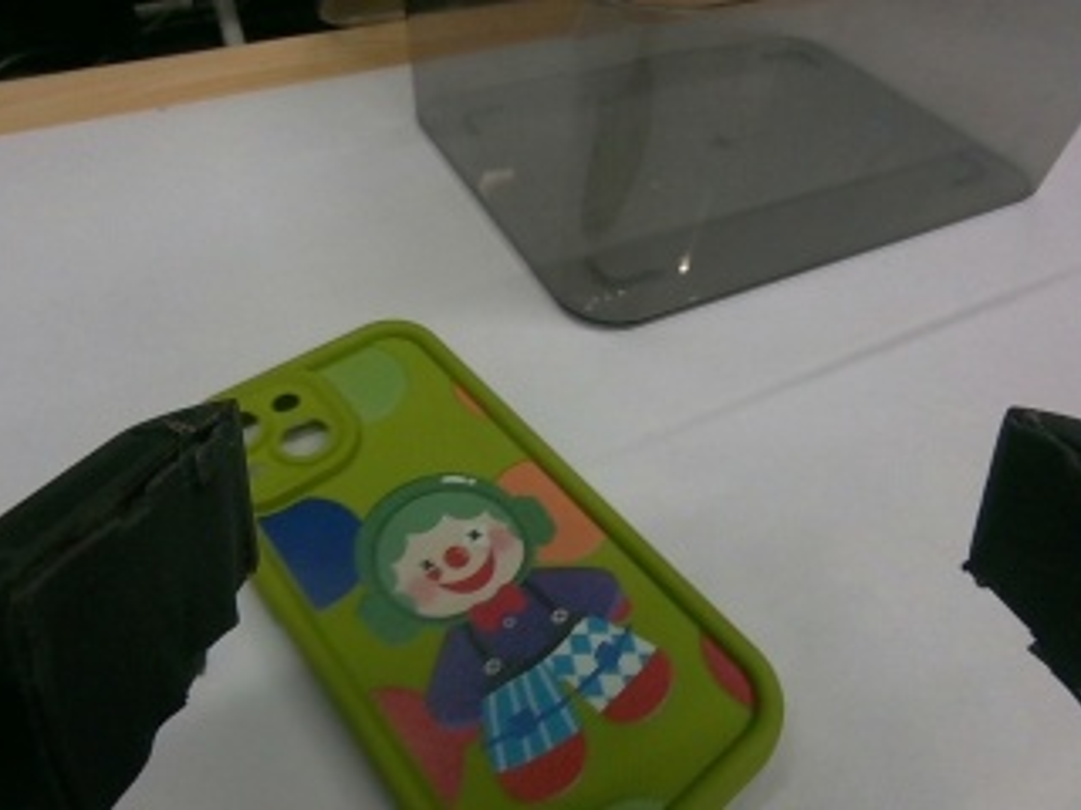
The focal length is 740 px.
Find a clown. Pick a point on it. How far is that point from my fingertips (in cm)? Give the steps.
Where the fingertips would meet: pixel (606, 454), depth ≈ 11.4 cm
Clown: pixel (542, 653), depth ≈ 15.4 cm
Ahead = object depth − fingertip depth = 15.4 − 11.4 = 4.0 cm
Right of the fingertips ≈ -1.0 cm
Down from the fingertips ≈ 4.4 cm
Straight-line distance = √(ahead² + right² + down²) = √(4.0² + (-1.0)² + 4.4²) = 6.0 cm
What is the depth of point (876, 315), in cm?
24.7
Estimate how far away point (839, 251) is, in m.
0.260
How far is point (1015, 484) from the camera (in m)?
0.082
